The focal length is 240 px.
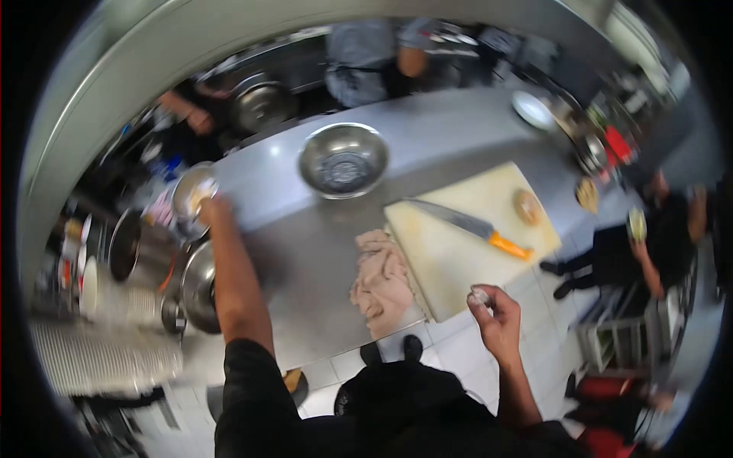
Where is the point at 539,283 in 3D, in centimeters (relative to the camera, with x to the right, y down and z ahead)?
(119.6, 36.5, 134.5)

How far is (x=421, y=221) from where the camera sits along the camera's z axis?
1.804 ft

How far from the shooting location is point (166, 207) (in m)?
0.592

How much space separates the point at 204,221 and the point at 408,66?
70.7cm

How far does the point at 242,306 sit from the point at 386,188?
528 millimetres

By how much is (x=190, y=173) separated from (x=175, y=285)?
1.039ft

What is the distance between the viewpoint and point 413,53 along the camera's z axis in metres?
0.544

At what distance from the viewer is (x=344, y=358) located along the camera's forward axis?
1207 mm

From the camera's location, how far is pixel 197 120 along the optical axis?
2.395 feet

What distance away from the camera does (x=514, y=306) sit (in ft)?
0.973

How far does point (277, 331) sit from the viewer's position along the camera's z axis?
0.479 m

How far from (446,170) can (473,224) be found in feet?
0.716

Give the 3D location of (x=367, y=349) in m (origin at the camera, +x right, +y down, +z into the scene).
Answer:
(-0.034, 0.662, 1.217)

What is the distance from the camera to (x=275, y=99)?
1089mm

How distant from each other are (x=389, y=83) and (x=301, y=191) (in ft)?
1.641

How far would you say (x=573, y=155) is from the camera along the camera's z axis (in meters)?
0.717

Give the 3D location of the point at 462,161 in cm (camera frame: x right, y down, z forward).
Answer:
(27.9, -22.4, 67.0)

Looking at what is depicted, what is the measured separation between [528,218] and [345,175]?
50.7 cm
